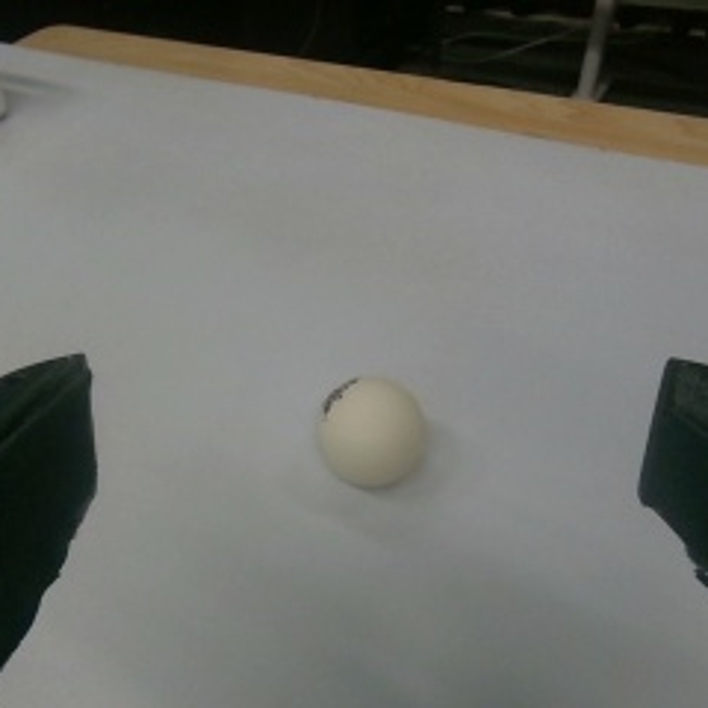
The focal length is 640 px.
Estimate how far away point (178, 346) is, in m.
0.309
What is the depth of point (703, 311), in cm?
29.2
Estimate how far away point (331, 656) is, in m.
0.206
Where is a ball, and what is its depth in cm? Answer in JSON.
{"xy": [373, 432], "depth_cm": 22.1}
